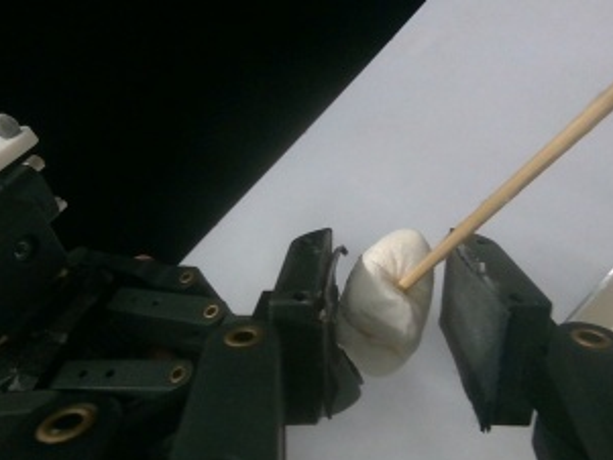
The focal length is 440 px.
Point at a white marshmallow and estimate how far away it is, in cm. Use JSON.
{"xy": [377, 316], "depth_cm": 8.5}
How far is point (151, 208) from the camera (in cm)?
50.8
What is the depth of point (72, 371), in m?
0.128
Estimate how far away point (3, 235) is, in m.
0.119
